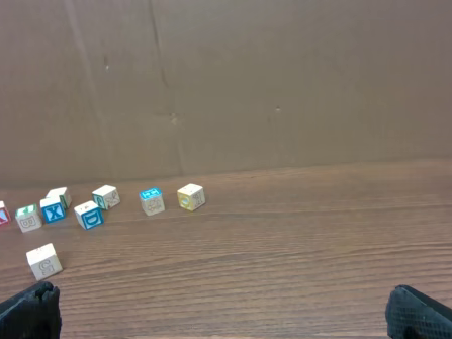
viewer distance to the pale wooden cube at (43,262) (inches): 15.8
